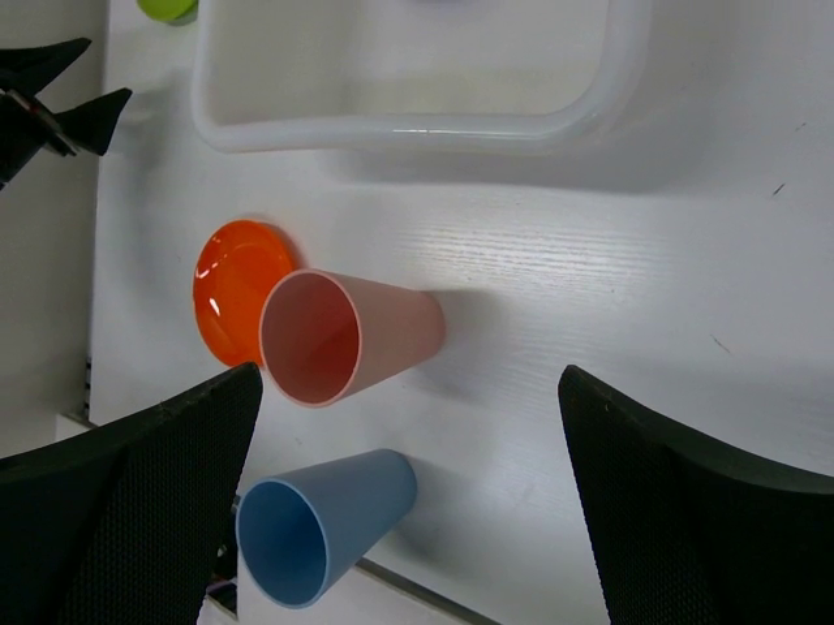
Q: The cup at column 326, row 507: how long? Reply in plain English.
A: About 133 mm.
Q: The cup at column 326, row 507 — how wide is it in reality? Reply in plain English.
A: The cup at column 326, row 507: about 79 mm.
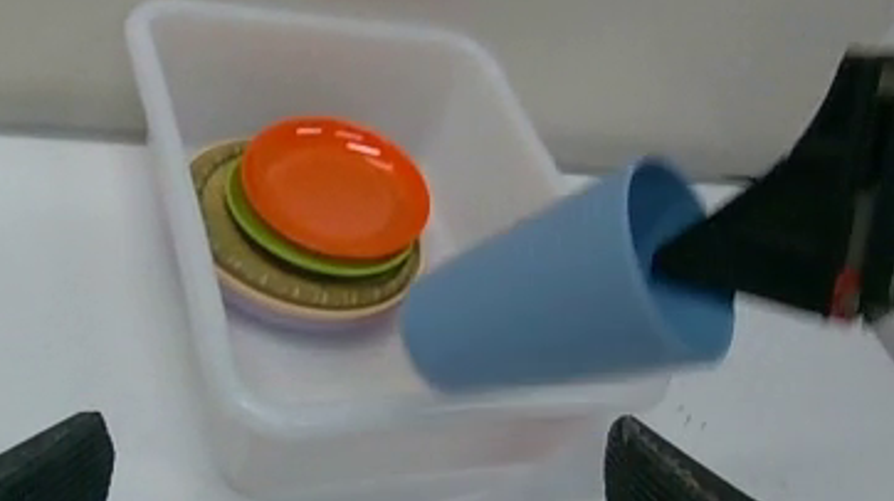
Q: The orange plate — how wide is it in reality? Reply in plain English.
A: The orange plate: about 148 mm.
